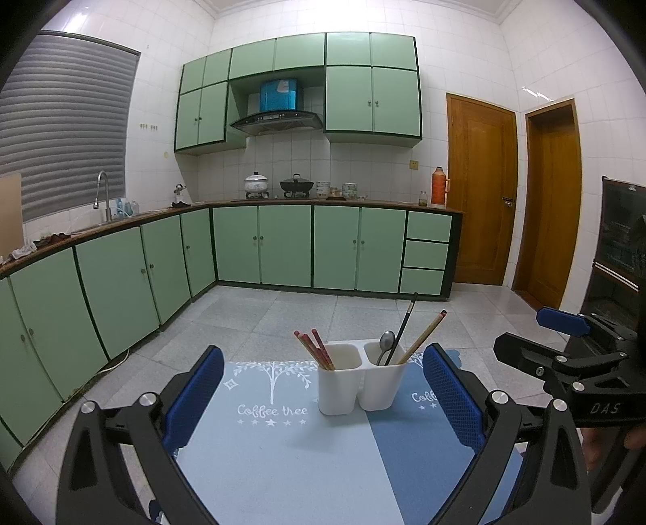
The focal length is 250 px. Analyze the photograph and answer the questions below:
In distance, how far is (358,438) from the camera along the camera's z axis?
0.350 metres

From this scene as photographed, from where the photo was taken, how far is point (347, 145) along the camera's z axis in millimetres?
2148

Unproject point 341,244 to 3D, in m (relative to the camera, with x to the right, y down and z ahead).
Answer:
(0.146, -0.235, 1.947)

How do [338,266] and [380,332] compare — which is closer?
[380,332]

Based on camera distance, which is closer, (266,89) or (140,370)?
(140,370)

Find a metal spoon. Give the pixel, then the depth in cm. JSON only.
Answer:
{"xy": [385, 344], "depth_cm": 42.6}

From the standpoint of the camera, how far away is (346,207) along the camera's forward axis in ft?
6.033

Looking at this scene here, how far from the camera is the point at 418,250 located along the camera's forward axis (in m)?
1.859

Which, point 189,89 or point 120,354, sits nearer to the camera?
point 120,354

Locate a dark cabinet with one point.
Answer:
[621, 242]

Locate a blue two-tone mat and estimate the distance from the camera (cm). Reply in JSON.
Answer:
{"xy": [283, 456], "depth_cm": 31.3}

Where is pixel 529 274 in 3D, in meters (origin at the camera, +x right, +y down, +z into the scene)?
(2.345, -0.003, 2.085)

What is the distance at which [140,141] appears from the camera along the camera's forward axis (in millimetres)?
1484

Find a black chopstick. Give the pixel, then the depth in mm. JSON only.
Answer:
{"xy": [405, 323], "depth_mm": 425}

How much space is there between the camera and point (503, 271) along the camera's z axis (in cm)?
230.9

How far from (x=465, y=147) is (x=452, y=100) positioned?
523 millimetres

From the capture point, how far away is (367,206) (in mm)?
1809

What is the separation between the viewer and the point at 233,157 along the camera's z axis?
7.656 feet

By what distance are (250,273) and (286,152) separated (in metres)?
1.252

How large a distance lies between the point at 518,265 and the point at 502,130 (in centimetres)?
149.6

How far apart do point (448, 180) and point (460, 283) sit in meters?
1.109

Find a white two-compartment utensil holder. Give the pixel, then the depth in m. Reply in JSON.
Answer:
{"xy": [359, 378], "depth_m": 0.371}
